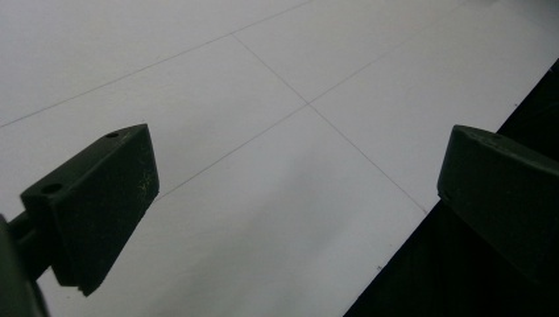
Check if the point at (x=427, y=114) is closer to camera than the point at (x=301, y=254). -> No.
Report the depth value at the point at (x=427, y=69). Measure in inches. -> 9.8 inches.
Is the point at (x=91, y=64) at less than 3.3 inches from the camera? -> No.
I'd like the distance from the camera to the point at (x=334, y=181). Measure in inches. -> 7.0 inches.
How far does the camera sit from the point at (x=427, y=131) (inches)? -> 8.4 inches.
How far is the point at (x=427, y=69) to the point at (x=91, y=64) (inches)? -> 10.5 inches.
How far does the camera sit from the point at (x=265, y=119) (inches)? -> 7.7 inches.
